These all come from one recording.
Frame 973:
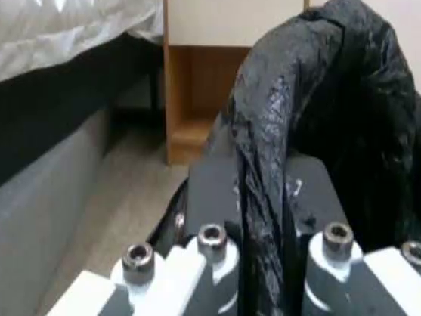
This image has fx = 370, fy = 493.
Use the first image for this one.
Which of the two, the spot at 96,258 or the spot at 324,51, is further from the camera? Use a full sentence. Of the two, the spot at 96,258 and the spot at 324,51, the farther is the spot at 96,258.
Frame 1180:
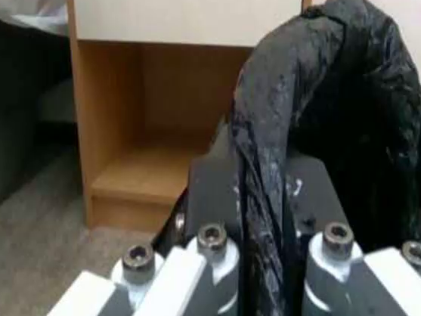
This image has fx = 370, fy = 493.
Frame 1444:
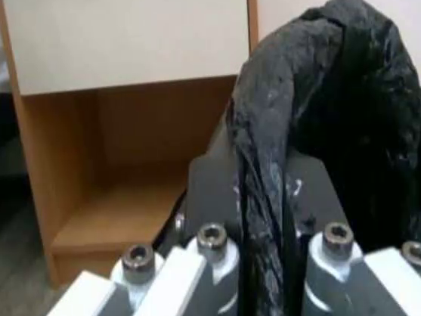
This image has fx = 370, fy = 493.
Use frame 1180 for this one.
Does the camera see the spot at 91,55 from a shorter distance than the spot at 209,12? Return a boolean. False
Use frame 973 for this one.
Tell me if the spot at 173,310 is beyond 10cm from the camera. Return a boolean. False
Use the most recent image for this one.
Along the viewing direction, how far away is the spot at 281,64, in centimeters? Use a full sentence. The photo places the spot at 281,64 at a depth of 13.6cm.
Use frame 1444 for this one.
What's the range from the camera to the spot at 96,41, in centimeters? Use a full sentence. The distance from the camera to the spot at 96,41 comes out to 54.7cm.
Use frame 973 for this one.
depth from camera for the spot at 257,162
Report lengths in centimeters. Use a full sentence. The photo places the spot at 257,162 at a depth of 11.3cm.
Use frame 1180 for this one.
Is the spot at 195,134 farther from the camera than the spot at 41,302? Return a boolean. True
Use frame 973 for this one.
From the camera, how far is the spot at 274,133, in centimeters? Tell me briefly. Measured from the camera, the spot at 274,133 is 11.8cm away.
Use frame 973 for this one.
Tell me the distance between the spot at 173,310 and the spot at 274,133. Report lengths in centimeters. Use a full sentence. The segment joining the spot at 173,310 and the spot at 274,133 has a length of 6.1cm.
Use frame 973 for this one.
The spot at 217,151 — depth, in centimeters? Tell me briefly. The depth of the spot at 217,151 is 12.5cm.
